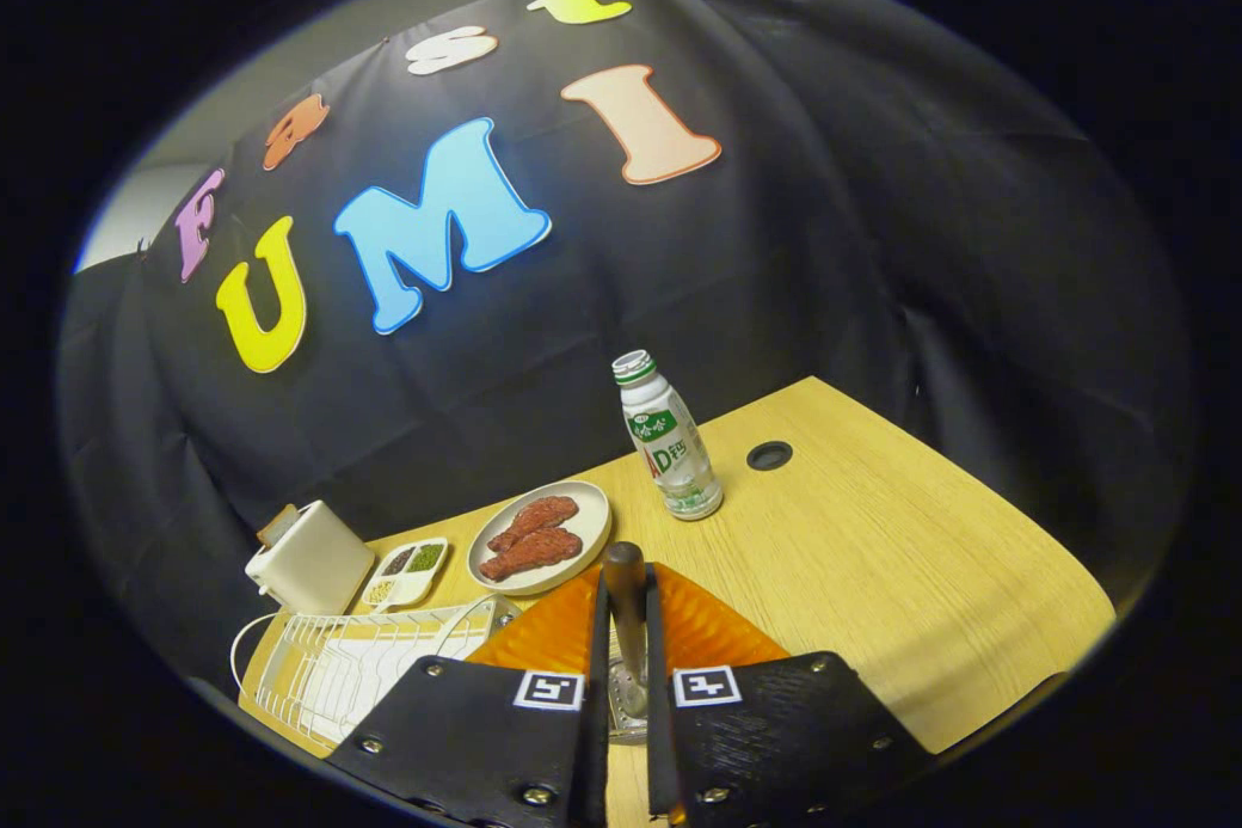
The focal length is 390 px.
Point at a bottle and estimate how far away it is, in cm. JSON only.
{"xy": [669, 435], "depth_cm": 32.9}
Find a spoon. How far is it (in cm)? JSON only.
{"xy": [626, 619], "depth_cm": 11.9}
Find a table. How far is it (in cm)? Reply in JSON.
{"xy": [905, 565], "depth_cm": 20.9}
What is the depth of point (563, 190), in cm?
47.4
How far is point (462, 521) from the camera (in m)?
0.569
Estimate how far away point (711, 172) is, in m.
0.470
